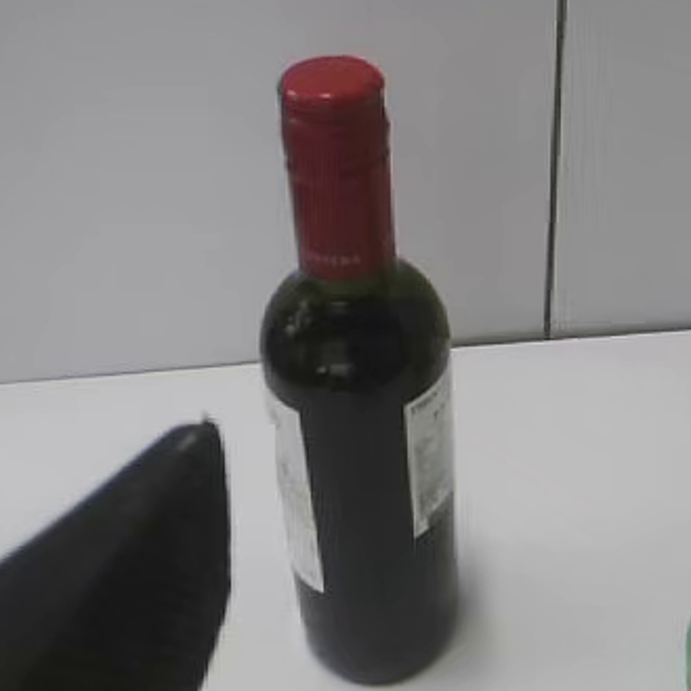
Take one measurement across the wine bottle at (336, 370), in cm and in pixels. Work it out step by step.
Actual size ≈ 5.5 cm
Opposite edges: (266, 373), (449, 367)
Size in the image = √((449 - 266)² + (373 - 367)²) = 183 px
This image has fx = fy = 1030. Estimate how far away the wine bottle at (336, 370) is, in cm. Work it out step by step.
Distance from the camera = focal length · actual size / size in the image = 1030 · 5.5 / 183 = 31.0 cm
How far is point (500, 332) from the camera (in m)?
0.523
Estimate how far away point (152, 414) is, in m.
0.464
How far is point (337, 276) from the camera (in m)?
0.294
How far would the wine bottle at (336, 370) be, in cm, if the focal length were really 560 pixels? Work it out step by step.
Distance from the camera = focal length · actual size / size in the image = 560 · 5.5 / 183 = 16.8 cm
